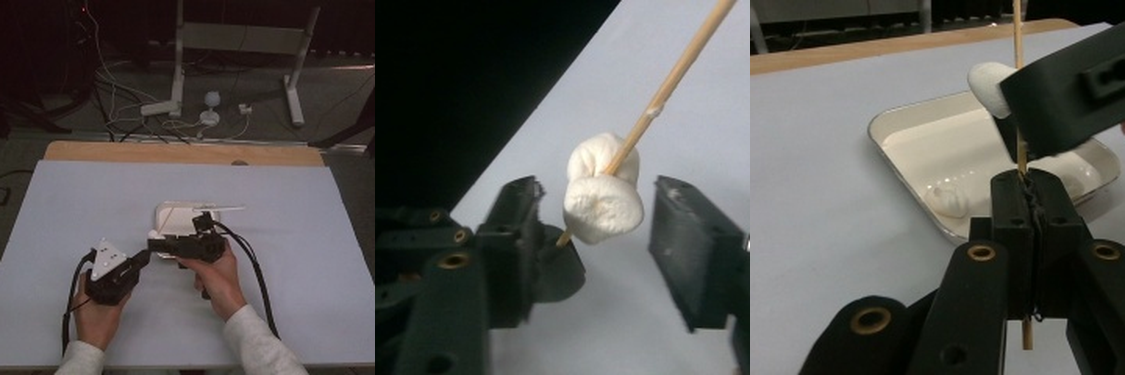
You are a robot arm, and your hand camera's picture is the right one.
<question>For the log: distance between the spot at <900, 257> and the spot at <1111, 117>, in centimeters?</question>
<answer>14.5 centimeters</answer>
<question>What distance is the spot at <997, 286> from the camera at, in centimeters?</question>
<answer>6.3 centimeters</answer>
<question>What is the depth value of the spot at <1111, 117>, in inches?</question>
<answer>3.3 inches</answer>
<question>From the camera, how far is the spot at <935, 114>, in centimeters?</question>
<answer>29.6 centimeters</answer>
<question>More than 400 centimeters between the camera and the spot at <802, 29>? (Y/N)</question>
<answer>N</answer>
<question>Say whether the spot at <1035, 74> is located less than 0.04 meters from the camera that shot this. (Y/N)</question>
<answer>N</answer>
